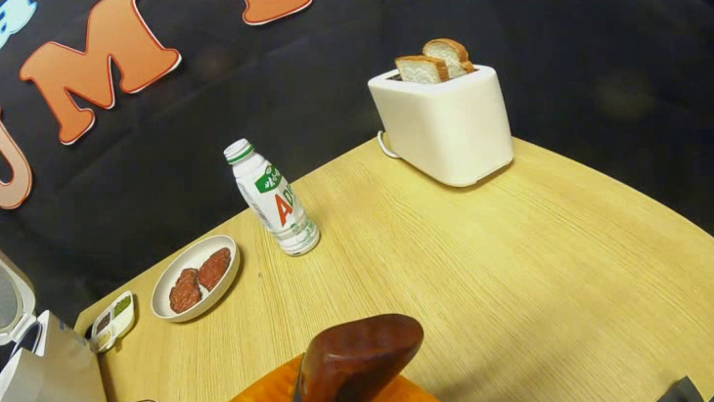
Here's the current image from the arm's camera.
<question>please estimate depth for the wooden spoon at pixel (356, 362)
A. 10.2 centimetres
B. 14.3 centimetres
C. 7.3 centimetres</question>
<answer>C.</answer>
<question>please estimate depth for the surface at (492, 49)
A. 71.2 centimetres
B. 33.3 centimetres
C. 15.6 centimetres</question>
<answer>A.</answer>
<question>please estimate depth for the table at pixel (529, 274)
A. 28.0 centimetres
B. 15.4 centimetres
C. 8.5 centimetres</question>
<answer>A.</answer>
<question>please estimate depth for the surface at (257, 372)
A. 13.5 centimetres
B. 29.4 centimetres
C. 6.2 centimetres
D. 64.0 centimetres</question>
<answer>B.</answer>
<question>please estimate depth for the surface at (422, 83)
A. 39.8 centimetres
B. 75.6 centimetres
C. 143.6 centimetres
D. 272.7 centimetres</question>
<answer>A.</answer>
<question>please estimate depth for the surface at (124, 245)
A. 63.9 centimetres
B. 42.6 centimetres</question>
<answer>A.</answer>
